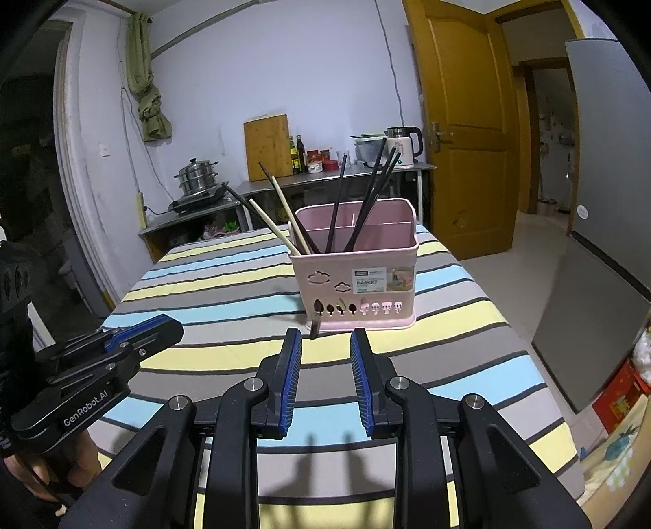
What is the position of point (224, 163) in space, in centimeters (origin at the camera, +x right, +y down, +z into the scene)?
(-71.1, -78.7, 158.0)

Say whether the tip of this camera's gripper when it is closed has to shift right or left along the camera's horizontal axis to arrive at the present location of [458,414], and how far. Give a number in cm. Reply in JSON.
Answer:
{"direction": "right", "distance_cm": 4.3}

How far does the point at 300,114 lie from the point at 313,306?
5.290 feet

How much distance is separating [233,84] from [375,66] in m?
1.001

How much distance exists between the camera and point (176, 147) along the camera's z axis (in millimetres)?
1463

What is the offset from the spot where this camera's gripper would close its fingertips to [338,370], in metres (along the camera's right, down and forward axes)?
(0.015, 0.071, 0.133)

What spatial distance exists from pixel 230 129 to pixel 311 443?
184.3cm

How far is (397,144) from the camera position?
1187mm

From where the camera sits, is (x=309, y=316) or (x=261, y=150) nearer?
(x=309, y=316)

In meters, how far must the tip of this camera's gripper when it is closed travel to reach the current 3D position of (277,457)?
0.147

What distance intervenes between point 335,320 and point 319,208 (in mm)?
154

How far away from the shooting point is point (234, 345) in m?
0.320

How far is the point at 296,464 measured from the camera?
0.567 ft

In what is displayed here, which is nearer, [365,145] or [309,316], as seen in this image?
[309,316]

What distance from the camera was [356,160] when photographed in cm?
163.4

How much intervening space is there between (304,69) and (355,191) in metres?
0.979

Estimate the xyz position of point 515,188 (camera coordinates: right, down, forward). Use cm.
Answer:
(147.4, -65.2, 142.7)

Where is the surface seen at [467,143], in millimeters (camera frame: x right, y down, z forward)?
(923, -832, 1258)

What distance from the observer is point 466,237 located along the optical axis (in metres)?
1.595

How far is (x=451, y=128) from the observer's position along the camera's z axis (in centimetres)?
121.2

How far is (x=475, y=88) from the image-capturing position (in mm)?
1059

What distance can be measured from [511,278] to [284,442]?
1.818 meters

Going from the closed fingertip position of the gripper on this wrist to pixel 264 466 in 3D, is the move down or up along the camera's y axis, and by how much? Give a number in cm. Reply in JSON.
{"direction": "down", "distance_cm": 13.8}

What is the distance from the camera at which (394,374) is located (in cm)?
8.6

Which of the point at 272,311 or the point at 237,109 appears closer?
the point at 272,311

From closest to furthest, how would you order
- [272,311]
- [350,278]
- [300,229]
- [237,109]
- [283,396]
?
[283,396]
[350,278]
[300,229]
[272,311]
[237,109]

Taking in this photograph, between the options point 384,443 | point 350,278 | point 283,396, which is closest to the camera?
point 283,396
